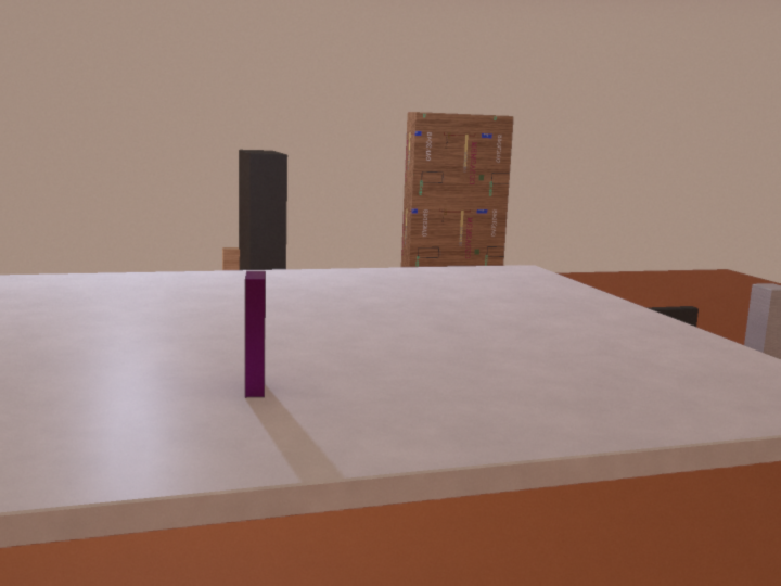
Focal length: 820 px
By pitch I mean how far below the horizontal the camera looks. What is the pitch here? 12 degrees.
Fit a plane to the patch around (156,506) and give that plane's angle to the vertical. 1 degree.
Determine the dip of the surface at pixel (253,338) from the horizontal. 90 degrees.
